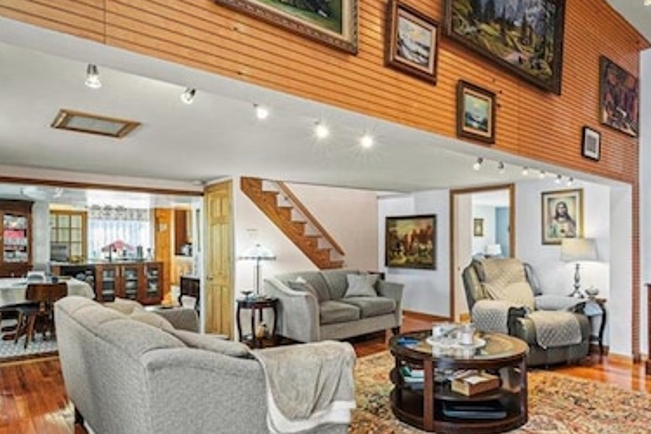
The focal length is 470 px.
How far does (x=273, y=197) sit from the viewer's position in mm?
7066

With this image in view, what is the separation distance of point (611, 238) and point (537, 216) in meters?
1.37

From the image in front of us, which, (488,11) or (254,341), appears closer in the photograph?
(488,11)

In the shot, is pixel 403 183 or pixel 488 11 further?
pixel 403 183

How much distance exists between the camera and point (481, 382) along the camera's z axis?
3091 millimetres

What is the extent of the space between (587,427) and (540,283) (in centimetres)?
335

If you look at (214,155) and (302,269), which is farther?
(302,269)

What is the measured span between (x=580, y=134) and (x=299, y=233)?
4.30 m

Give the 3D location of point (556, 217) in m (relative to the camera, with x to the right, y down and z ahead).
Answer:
(3.11, 0.01, 5.95)

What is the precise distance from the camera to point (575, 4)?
390 centimetres

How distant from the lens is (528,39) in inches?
133

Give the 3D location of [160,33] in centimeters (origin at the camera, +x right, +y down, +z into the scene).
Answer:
(-57, -65, 178)

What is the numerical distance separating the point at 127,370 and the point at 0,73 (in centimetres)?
196

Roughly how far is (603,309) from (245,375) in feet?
15.2

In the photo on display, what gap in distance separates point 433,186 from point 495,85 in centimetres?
431

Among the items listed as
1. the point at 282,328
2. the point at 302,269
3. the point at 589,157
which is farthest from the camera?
the point at 302,269

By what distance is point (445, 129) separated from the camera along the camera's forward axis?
2.79m

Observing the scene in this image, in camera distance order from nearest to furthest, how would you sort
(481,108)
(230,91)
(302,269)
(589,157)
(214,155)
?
(230,91) → (481,108) → (589,157) → (214,155) → (302,269)

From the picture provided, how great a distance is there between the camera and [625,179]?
183 inches

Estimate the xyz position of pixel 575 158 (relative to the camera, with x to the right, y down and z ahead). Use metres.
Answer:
(2.21, -0.51, 3.91)

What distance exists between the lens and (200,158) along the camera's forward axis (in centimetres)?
537

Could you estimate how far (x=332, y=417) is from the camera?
2250 mm

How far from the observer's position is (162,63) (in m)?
1.79
